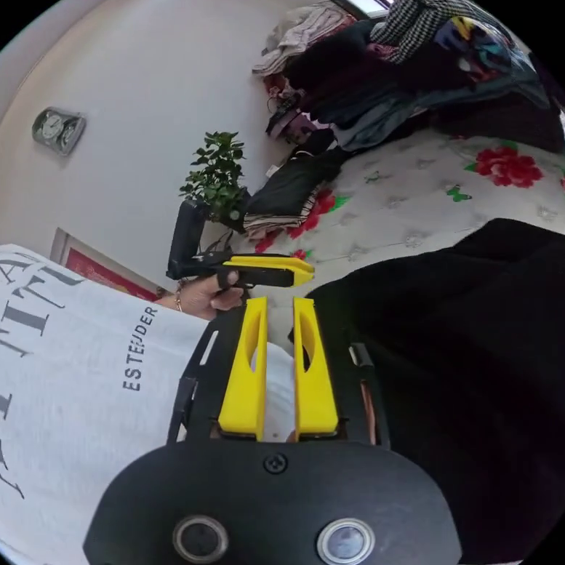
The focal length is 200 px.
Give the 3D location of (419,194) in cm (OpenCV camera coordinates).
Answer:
(30.2, -19.7, 37.7)

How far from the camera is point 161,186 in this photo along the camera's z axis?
4.093 feet

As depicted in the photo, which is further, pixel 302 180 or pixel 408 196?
pixel 302 180

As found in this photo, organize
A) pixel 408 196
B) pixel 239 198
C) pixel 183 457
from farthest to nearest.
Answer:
1. pixel 239 198
2. pixel 408 196
3. pixel 183 457

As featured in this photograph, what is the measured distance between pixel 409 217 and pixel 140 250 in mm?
1739

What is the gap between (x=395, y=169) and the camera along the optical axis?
0.485m

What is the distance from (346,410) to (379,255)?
0.373m

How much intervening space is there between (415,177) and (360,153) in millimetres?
359

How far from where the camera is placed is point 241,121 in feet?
3.929

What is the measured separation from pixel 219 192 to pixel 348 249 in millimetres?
614

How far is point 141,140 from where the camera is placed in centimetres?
103.9

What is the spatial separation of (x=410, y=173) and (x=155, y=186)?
1.532 metres

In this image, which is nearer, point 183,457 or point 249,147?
point 183,457

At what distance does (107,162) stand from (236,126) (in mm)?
974

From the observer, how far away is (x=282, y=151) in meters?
1.378

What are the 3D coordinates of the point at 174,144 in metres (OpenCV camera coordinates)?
(-0.723, -0.995, 1.141)

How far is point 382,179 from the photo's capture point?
0.501 m

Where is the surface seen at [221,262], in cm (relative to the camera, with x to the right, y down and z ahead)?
(-7.4, -2.6, 24.2)

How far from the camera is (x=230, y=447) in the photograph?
42mm

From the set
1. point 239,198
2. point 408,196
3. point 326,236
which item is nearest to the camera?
point 408,196

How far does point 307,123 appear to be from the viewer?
102.4 cm

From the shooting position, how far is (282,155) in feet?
4.556

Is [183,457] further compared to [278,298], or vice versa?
[278,298]
